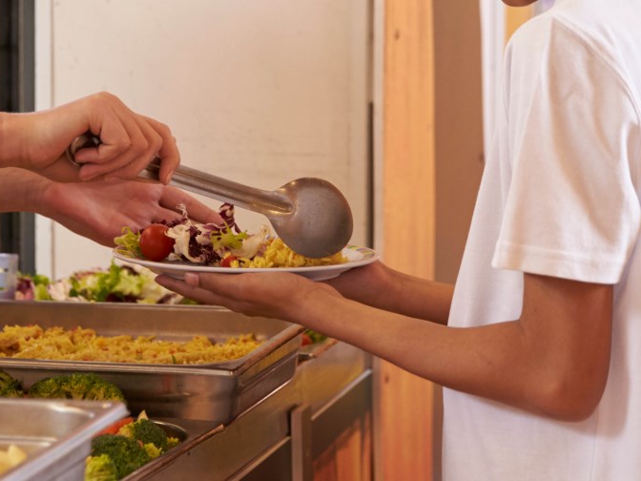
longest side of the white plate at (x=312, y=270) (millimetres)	223
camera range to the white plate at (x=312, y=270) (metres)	1.36
